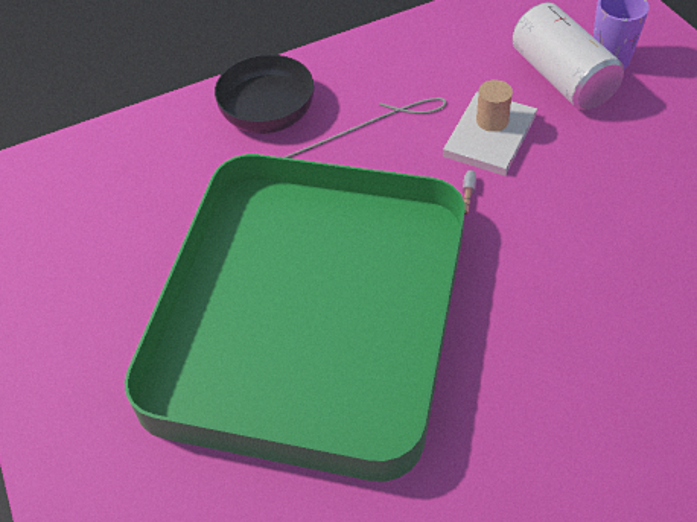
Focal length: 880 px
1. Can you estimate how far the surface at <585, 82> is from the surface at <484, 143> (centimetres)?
approx. 12 cm
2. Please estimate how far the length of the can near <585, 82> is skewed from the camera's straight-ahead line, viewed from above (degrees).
approx. 24°
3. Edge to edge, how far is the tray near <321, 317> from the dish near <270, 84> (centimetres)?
approx. 5 cm
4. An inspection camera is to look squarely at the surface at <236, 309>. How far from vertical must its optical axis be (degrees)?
approx. 0°
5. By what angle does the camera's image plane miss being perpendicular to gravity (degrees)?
approx. 37°
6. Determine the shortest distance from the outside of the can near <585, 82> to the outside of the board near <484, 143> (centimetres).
approx. 3 cm
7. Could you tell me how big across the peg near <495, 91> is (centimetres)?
approx. 3 cm
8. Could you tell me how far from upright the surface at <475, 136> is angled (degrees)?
approx. 89°
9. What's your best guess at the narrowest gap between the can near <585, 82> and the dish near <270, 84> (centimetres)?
approx. 23 cm
